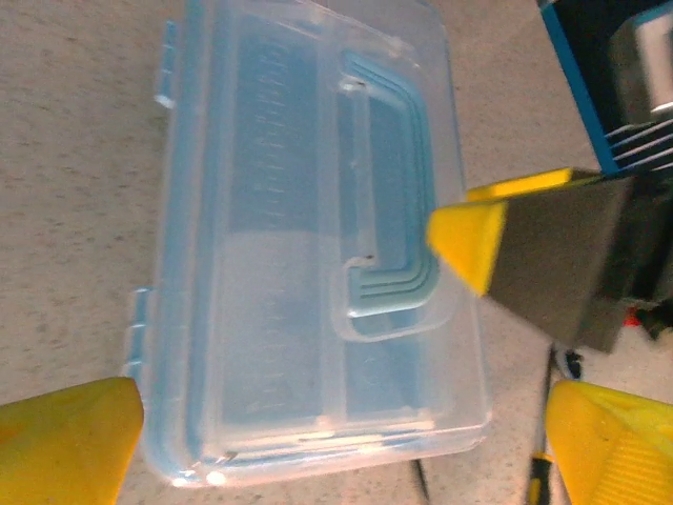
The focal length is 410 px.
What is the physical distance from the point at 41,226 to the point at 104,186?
0.135 feet

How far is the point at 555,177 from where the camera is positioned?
21.4 centimetres

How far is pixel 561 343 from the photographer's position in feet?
0.459

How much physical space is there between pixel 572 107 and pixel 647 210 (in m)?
0.527

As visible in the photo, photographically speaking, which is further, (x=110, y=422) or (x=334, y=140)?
(x=334, y=140)

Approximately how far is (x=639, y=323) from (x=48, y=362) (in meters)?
0.279

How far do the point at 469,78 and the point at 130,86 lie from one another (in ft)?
1.176

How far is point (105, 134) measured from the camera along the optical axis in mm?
257

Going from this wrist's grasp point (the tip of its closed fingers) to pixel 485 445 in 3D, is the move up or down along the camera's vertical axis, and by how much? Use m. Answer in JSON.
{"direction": "down", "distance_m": 0.128}

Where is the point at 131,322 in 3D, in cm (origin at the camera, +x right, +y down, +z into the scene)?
(-11.7, 4.0, 23.3)

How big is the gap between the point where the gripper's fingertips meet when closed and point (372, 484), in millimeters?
231

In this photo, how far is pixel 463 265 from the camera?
15.5cm

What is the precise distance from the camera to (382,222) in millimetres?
198

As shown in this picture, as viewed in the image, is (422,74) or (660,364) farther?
(660,364)

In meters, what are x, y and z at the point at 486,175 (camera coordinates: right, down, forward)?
(0.159, -0.081, 0.433)

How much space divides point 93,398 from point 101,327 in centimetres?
17.4

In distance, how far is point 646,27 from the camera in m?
0.159

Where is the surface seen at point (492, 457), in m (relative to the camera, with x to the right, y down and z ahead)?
(0.131, 0.172, 0.340)

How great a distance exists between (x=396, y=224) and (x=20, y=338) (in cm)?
20.3

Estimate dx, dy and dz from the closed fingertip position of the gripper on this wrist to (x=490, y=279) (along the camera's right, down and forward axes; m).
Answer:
(0.054, -0.024, 0.053)

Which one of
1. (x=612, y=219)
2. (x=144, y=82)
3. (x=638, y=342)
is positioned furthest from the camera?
(x=638, y=342)

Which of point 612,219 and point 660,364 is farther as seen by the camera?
point 660,364

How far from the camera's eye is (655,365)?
0.498 m

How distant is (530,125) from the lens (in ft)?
1.644

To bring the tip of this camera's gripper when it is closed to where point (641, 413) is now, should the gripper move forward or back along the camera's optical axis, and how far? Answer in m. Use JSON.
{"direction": "back", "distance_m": 0.021}

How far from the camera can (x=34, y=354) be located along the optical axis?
0.212 m

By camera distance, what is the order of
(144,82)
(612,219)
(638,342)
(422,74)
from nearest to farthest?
(612,219) → (422,74) → (144,82) → (638,342)
